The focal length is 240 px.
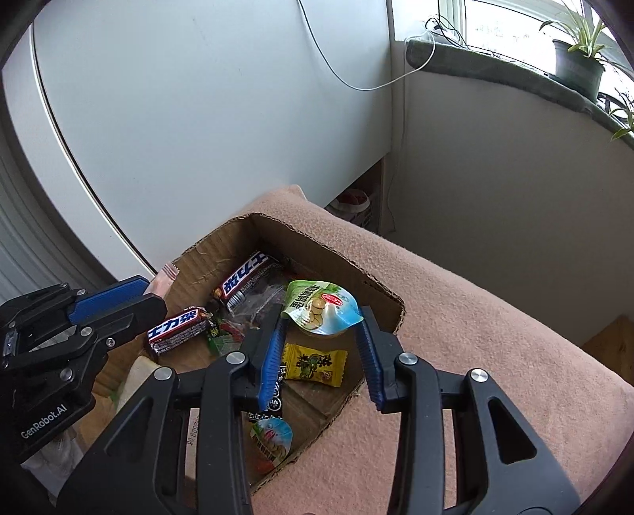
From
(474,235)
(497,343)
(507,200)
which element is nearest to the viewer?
(497,343)

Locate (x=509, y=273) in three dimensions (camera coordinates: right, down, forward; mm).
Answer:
(558, 69, 548)

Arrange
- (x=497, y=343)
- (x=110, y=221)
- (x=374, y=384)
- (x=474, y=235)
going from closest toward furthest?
(x=374, y=384)
(x=497, y=343)
(x=110, y=221)
(x=474, y=235)

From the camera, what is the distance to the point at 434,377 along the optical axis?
0.064 metres

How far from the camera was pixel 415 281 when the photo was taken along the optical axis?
0.209m

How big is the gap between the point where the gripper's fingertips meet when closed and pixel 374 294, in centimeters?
4.1

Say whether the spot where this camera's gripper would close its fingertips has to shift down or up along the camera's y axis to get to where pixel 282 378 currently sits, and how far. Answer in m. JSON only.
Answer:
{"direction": "down", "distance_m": 0.058}

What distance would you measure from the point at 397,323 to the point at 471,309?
104 mm

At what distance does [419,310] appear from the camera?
0.190 meters

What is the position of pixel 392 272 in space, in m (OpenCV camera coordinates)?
(0.068, 0.021, 0.218)

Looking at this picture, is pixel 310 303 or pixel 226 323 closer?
pixel 310 303

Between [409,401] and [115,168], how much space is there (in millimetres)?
279

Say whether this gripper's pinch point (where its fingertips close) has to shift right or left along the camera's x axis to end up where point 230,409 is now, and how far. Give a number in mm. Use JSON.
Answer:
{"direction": "left", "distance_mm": 25}

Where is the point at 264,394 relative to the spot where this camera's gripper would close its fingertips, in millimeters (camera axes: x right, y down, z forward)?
(-18, 9, -63)

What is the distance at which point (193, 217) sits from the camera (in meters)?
0.270

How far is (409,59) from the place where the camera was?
387 mm

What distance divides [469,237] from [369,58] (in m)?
0.527

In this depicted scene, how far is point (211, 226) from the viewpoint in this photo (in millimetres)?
298

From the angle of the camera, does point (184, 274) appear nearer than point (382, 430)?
No

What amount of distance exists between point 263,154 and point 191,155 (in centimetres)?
10.9

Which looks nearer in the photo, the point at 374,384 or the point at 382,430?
the point at 374,384

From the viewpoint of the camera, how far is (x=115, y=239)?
0.189 metres

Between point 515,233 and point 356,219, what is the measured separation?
0.451 metres

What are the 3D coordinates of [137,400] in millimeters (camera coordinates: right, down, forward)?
(-55, 46, 48)

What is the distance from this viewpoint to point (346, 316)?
0.103 meters

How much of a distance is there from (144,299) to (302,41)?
364mm

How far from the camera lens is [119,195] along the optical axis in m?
0.182
